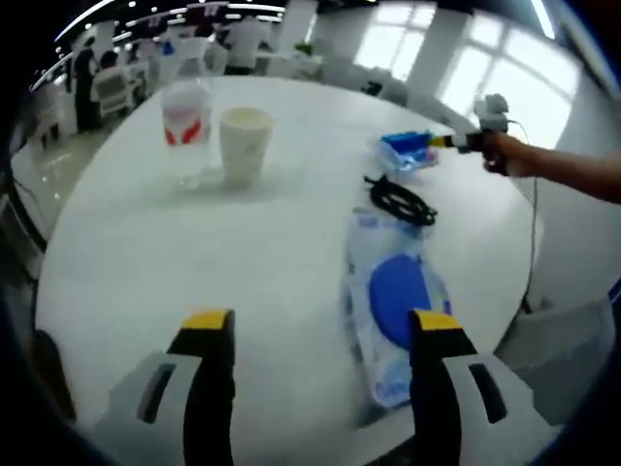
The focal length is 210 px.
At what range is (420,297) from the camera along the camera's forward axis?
193mm

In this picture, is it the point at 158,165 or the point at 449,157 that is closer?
the point at 158,165

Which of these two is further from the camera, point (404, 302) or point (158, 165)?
point (158, 165)

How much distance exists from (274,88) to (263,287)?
2.394ft

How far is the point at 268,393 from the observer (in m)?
0.111

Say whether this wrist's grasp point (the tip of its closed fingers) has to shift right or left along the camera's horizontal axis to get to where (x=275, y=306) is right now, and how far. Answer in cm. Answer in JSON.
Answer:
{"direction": "left", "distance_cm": 3.3}

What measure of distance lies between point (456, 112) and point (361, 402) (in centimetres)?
297.9

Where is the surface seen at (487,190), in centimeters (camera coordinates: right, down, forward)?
(65.1, -14.7, 58.8)

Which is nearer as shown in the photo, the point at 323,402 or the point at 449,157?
the point at 323,402

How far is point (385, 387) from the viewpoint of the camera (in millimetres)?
121

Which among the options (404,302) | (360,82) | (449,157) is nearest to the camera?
(404,302)

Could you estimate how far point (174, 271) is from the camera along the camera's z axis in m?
0.149

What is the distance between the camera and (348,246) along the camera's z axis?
21.1cm

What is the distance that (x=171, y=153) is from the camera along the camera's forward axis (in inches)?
6.83

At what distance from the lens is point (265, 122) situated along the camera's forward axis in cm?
20.7

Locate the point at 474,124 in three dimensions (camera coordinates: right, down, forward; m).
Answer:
(1.919, -1.278, 1.743)

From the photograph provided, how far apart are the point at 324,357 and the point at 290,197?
182mm

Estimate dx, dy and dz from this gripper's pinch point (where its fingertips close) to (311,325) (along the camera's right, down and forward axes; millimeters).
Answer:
(-3, 29, 32)

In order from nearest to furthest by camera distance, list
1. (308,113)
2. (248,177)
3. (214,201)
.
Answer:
(214,201), (248,177), (308,113)

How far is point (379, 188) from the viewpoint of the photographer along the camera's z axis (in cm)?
29.0

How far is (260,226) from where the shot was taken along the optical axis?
0.209 m

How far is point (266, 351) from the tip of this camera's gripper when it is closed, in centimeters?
5.7

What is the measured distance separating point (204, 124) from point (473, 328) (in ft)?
1.295

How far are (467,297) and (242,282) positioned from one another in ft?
0.916

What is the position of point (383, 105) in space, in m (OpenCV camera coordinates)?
(0.359, -0.681, 0.951)

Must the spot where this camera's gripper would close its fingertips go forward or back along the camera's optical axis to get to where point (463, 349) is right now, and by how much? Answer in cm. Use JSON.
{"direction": "back", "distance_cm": 6.2}

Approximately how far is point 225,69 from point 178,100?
2.646 metres
